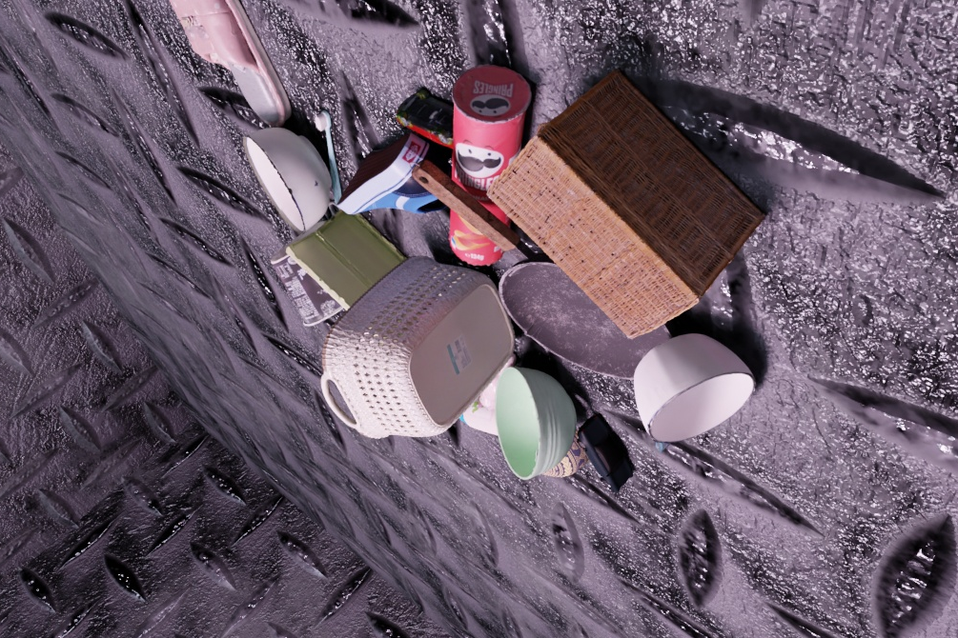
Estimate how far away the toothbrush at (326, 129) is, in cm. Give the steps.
Edges: (320, 111), (340, 199)
Real span across the line of sight ≈ 12.4 cm
Span in pixels = sqrt((340 - 320)^2 + (199 - 111)^2) = 90 px
Focal length ≈ 870 px
Depth = focal length * real span / span in pixels = 870 * 12.4 / 90 = 119.9 cm
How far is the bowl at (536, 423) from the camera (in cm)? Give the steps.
Edges: (529, 368), (529, 479)
Real span across the line of sight ≈ 14.9 cm
Span in pixels = 479 - 368 = 111 px
Depth = focal length * real span / span in pixels = 870 * 14.9 / 111 = 116.8 cm
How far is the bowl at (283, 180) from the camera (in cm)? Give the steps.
Edges: (253, 131), (313, 226)
Real span across the line of sight ≈ 15.6 cm
Span in pixels = sqrt((313 - 253)^2 + (226 - 131)^2) = 112 px
Depth = focal length * real span / span in pixels = 870 * 15.6 / 112 = 121.2 cm
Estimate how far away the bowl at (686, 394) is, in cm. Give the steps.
Edges: (640, 419), (745, 364)
Real span across the line of sight ≈ 11.8 cm
Span in pixels = sqrt((745 - 640)^2 + (419 - 364)^2) = 119 px
Depth = focal length * real span / span in pixels = 870 * 11.8 / 119 = 86.3 cm
